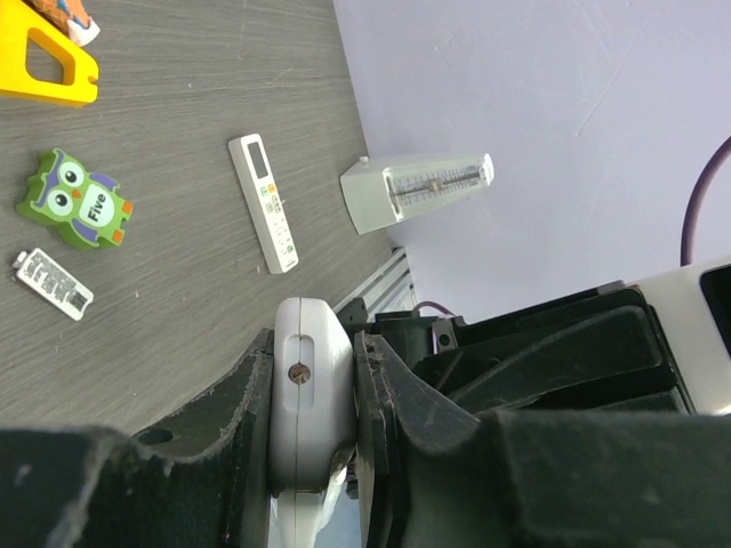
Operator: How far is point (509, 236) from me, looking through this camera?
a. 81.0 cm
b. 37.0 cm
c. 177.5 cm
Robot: a. 81.0 cm
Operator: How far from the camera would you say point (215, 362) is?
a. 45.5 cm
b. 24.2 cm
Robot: a. 45.5 cm
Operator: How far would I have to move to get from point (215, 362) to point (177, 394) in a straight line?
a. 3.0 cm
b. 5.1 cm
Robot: b. 5.1 cm
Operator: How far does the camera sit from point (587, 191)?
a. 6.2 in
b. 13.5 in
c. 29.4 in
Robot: c. 29.4 in
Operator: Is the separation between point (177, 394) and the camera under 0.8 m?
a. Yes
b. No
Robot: a. Yes
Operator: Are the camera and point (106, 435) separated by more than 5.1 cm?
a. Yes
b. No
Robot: b. No
